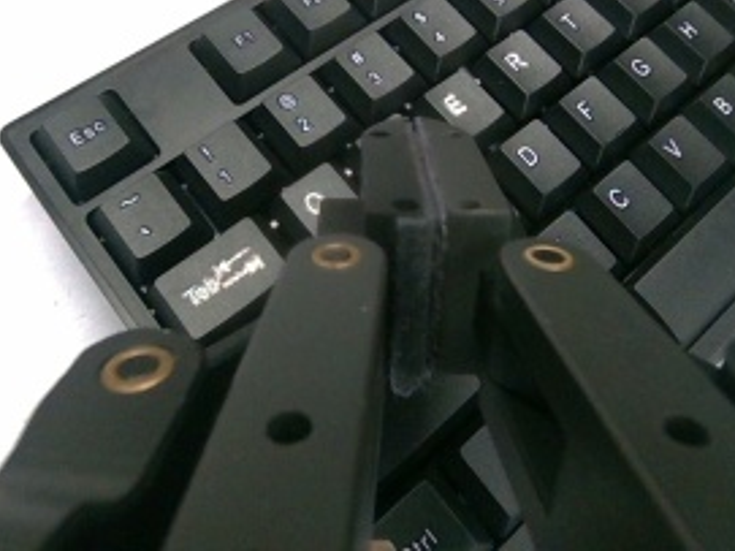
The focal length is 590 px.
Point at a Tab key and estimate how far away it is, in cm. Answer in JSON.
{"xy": [221, 283], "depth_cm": 10.8}
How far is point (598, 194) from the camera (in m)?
0.122
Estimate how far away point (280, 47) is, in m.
0.127
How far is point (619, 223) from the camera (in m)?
0.120
